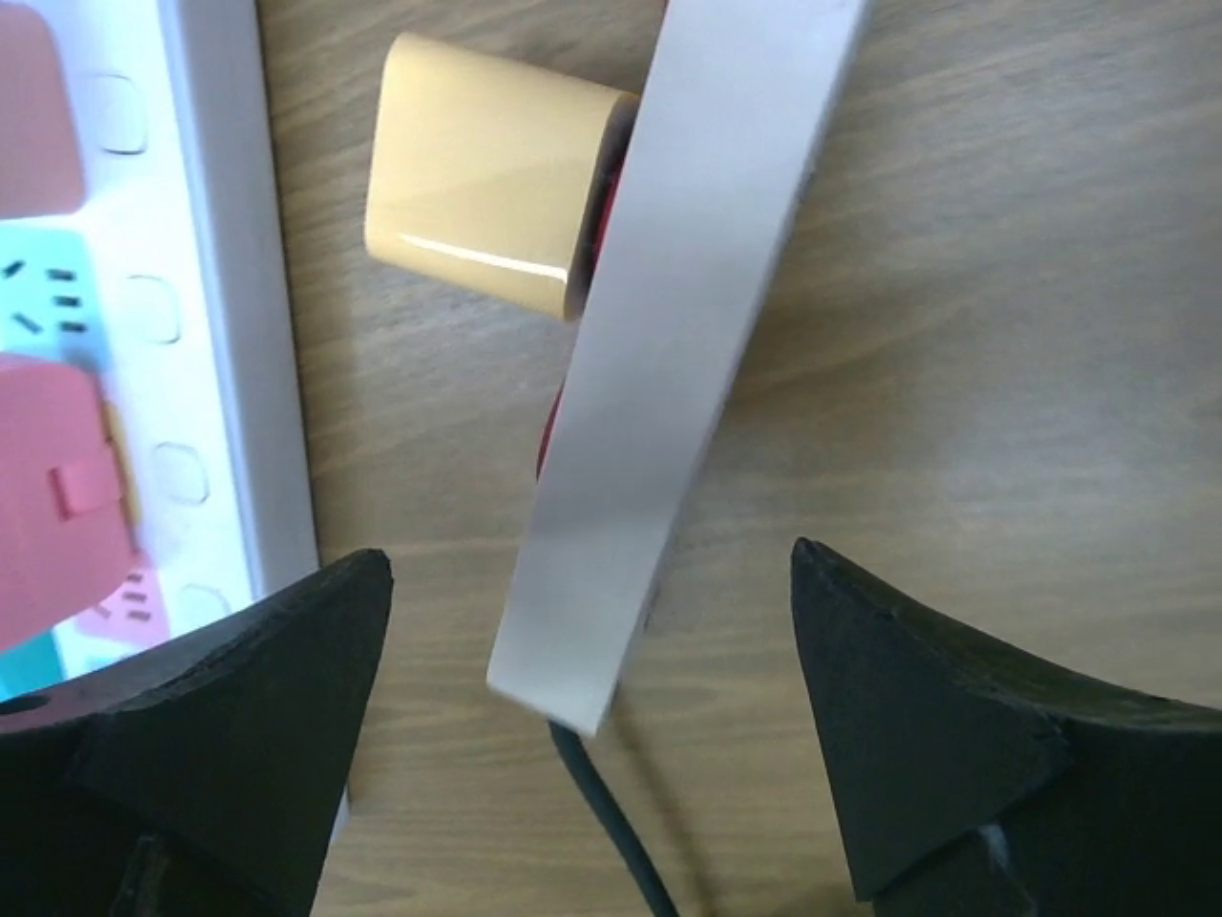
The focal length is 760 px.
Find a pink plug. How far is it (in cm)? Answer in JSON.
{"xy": [65, 539], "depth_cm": 18.6}
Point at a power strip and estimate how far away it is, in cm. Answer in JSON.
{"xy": [149, 287], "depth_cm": 18.0}
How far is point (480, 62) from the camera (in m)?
0.138
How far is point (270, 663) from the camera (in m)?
0.097
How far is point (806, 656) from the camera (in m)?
0.138
